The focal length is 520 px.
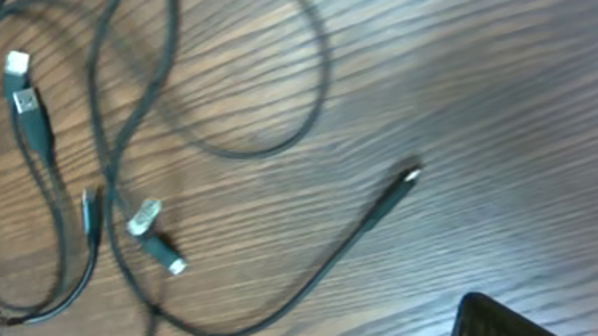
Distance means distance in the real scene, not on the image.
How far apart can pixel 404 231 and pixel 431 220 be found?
14mm

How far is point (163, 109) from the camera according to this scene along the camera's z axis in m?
0.282

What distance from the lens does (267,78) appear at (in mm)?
263

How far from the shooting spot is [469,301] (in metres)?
0.097

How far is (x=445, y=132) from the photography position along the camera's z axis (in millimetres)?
251

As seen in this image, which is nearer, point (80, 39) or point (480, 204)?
point (480, 204)

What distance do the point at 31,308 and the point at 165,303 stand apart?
4.44 inches

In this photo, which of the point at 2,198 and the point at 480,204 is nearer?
the point at 480,204

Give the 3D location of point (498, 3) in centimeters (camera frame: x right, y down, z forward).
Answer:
(8.4, -7.1, 22.9)

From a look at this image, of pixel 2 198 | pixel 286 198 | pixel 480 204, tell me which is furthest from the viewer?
pixel 2 198

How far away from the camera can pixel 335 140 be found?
0.868 ft

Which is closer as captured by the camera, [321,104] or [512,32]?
[512,32]

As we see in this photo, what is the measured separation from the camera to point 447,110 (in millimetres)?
247

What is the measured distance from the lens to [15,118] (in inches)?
12.22

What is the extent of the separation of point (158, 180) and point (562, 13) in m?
0.216

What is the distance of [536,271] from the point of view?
0.260 meters

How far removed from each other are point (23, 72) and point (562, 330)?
1.057ft

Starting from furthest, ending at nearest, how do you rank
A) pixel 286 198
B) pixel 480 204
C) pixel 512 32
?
pixel 286 198
pixel 480 204
pixel 512 32

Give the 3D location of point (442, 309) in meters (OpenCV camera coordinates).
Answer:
(0.071, 0.071, 0.278)

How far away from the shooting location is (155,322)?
1.079 ft

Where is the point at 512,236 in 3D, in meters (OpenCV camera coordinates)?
(0.098, 0.031, 0.258)

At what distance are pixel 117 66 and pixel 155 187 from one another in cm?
7.4

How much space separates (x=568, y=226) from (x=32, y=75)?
0.979ft
